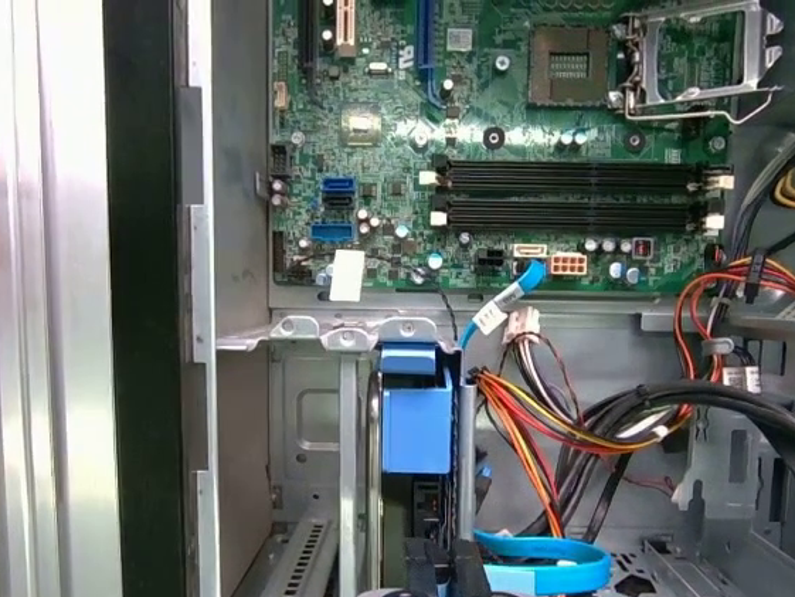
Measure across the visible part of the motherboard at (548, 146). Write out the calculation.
Actual span ≈ 24.4 cm
Edge pixels: (271, 146), (729, 146)
Span in pixels = 729 - 271 = 458 px
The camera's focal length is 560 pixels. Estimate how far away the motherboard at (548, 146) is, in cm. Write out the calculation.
Distance from the camera = focal length · actual span / span in pixels = 560 · 24.4 / 458 = 29.8 cm
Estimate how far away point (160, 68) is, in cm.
14.8
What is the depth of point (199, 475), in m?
0.165
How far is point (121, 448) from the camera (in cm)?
15.8
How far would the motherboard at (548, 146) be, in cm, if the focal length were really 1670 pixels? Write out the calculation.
Distance from the camera = focal length · actual span / span in pixels = 1670 · 24.4 / 458 = 89.0 cm
